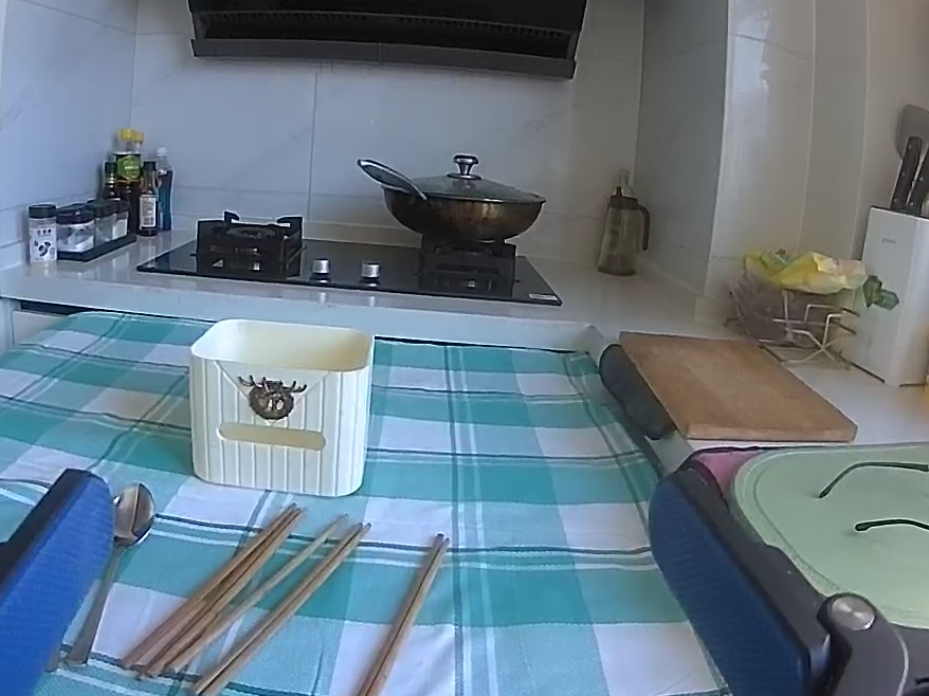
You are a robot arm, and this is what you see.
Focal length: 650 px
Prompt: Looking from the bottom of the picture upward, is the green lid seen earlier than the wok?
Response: Yes

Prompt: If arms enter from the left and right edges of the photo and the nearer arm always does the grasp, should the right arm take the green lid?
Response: Yes

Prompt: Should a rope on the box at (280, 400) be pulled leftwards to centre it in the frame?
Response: No

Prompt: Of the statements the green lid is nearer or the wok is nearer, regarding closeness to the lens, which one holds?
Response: The green lid is nearer

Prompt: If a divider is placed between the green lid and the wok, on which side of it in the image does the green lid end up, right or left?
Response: Right

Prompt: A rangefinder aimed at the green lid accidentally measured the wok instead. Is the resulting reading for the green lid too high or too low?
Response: Too high

